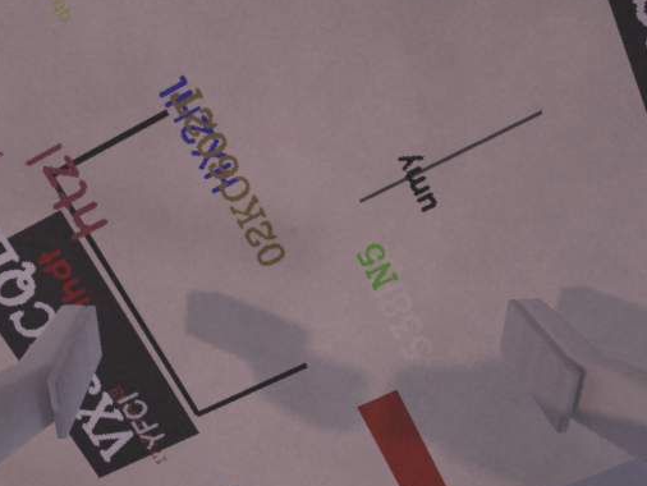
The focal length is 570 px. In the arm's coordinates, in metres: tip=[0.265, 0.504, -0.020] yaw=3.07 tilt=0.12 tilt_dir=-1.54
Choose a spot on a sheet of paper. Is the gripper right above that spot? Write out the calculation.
Sheet of paper: pixel (287, 209)
Where the gripper would land: (293, 285)
Gap right in the image ≈ -0.003 m
Gap up in the image ≈ 0.023 m
Image right, in the arm's axes = (cos(yaw), sin(yaw)) = (cos(3.07), sin(3.07)) = (-0.997, 0.072)
Image up, in the arm's axes = (-sin(yaw), cos(yaw)) = (-0.072, -0.997)
Move = gap right × image right + gap up × image up = -0.003 × (-0.997, 0.072) + 0.023 × (-0.072, -0.997) = (0.001, -0.023) m
New position = tip + move = (0.265, 0.504) + (0.001, -0.023) = (0.266, 0.481) m
Distance to move = √(0.001² + (-0.023)²) = 0.023 m
Lined up (within 0.02 m)? 0.023 ≥ 0.02, so no
